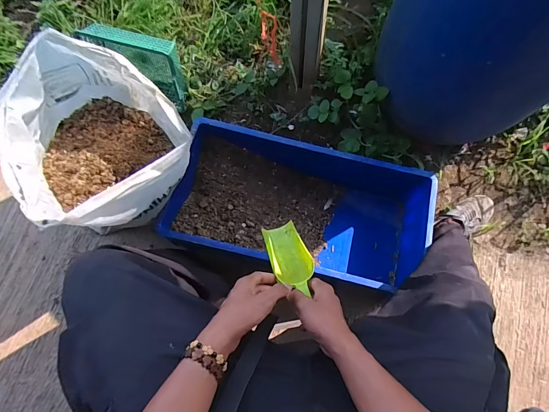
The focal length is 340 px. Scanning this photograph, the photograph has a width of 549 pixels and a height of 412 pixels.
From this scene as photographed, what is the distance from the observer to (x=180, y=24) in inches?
48.24

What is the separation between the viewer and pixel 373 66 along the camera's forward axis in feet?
3.480

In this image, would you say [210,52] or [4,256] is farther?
[210,52]

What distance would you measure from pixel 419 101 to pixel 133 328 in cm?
81.1

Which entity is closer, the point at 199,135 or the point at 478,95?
the point at 478,95

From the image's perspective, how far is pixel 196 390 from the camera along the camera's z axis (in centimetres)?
38.2

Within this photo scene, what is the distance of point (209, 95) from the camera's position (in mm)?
1161

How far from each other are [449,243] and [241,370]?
0.611 metres

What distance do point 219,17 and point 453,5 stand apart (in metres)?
0.805

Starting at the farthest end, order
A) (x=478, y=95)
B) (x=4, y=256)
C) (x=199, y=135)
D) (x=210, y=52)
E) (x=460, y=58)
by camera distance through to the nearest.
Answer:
(x=210, y=52) → (x=4, y=256) → (x=199, y=135) → (x=478, y=95) → (x=460, y=58)

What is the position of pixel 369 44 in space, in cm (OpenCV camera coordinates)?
(29.8, -50.1, 104.1)

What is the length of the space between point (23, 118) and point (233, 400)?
553 millimetres

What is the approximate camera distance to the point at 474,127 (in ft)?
2.996

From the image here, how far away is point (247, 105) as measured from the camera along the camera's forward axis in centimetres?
115.0

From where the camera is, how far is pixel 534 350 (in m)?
0.926

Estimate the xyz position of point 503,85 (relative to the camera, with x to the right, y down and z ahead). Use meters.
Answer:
(0.519, -0.272, 0.741)

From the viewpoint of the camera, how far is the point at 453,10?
0.640 metres

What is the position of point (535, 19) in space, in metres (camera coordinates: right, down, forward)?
(0.467, -0.333, 0.581)

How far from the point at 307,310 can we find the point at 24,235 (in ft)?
3.230

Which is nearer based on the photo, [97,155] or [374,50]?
[97,155]

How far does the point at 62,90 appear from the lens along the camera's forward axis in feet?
2.350

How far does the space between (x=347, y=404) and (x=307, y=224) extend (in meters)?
0.638

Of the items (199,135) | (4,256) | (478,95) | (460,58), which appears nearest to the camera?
(460,58)
